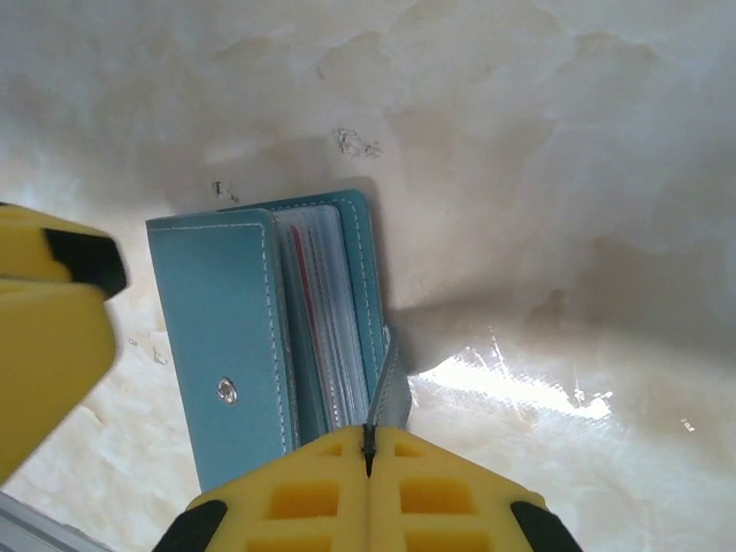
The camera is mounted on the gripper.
Which one's further back, the surface at (712, 21) or the small silver snap stud at pixel (228, 392)? Answer: The small silver snap stud at pixel (228, 392)
camera to the surface at (194, 125) distance pls
Measure in m. Answer: About 0.158 meters
Depth reading at the surface at (646, 135)? Measure in m. Answer: About 0.108 meters
how far away is the surface at (132, 498) from the camera in this shot
Measure in m. Answer: About 0.222 meters
Report the depth value at the surface at (94, 480). Measure in m. Answer: About 0.231 meters
What's the distance between the small silver snap stud at pixel (228, 392) and the surface at (94, 480)? Measure in m. Answer: About 0.156 meters
So how far away from us is the surface at (726, 224) in this picture? Measure in m. Answer: About 0.106 meters
